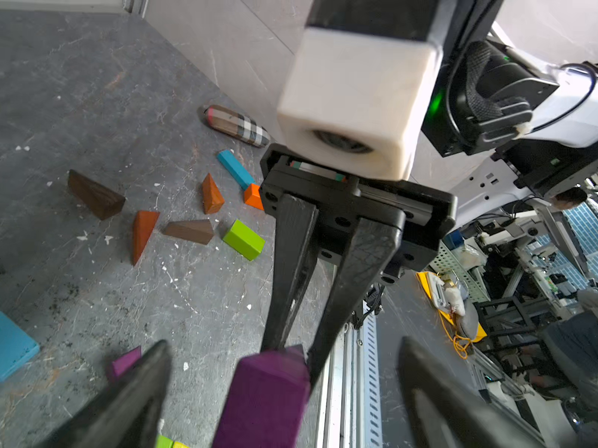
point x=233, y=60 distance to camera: 65.4 cm
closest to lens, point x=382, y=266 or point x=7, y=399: point x=382, y=266
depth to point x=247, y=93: 69.8 cm
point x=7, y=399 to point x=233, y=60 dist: 72.2 cm
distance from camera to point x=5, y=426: 18.0 cm
